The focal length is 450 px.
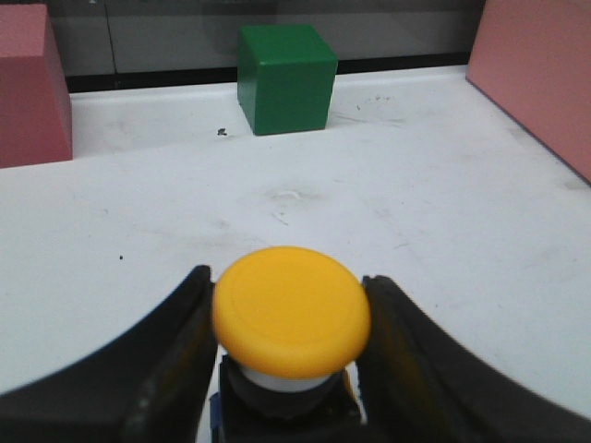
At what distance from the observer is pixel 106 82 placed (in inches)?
11.94

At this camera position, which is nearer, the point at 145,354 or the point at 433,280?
the point at 145,354

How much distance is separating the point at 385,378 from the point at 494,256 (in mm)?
157

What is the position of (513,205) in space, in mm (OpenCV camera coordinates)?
(124, 2, 261)

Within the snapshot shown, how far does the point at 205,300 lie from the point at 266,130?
0.190m

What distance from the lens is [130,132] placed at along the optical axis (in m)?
0.272

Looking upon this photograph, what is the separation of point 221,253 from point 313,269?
111 mm

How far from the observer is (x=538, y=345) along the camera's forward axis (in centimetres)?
19.3

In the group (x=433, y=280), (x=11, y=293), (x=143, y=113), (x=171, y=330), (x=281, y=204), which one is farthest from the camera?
(x=143, y=113)

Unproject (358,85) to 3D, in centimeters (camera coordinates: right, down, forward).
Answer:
(4.8, -8.9, 34.7)

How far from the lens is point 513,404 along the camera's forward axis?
0.068 m

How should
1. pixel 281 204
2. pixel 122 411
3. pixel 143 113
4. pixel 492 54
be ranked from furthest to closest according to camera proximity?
pixel 492 54
pixel 143 113
pixel 281 204
pixel 122 411

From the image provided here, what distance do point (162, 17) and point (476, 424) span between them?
283mm

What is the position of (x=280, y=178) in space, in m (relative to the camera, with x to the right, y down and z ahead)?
(-0.009, -0.013, 0.257)

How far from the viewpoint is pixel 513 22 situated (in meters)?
0.307

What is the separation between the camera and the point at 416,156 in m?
0.287

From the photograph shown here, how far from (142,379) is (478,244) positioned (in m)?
0.203

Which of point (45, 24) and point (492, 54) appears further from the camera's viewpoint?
point (492, 54)

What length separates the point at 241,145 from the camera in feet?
0.904

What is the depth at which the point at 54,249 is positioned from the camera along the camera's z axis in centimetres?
20.2

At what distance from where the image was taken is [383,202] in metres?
0.251

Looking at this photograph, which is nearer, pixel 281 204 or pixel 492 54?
pixel 281 204

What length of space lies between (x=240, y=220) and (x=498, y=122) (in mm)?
207
